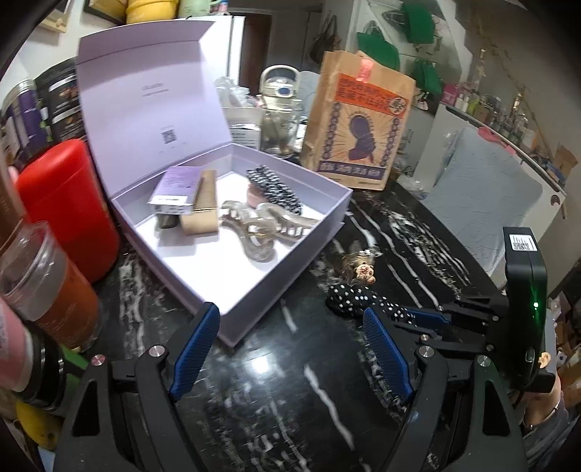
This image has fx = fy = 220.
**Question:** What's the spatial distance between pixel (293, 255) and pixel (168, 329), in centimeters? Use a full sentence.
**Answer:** The segment joining pixel (293, 255) and pixel (168, 329) has a length of 13.9 centimeters.

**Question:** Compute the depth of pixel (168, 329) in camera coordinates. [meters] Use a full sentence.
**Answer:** The estimated depth of pixel (168, 329) from the camera is 0.178 meters.

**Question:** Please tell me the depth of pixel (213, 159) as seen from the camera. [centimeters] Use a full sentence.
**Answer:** From where the picture was taken, pixel (213, 159) is about 32.8 centimeters away.

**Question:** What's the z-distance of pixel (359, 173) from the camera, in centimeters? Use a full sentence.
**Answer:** Pixel (359, 173) appears at a camera distance of 37.0 centimeters.

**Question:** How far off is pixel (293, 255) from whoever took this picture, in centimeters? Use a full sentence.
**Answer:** Looking through the camera, pixel (293, 255) is about 19.9 centimeters away.

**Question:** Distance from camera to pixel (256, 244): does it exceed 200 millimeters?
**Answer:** Yes

